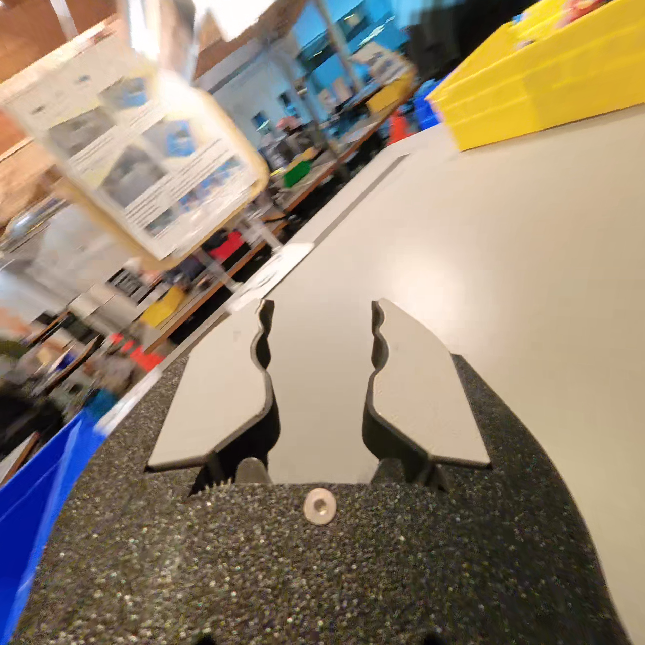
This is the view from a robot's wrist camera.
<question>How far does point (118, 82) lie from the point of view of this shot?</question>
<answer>53.8 cm.</answer>
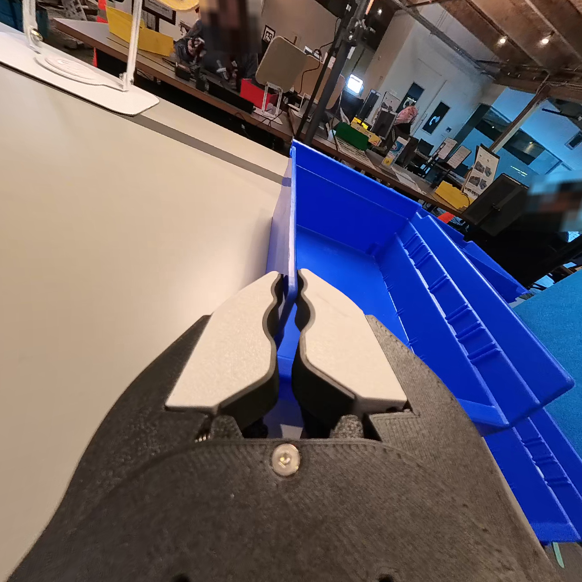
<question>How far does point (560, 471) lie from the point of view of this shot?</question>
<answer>22.8 cm.</answer>
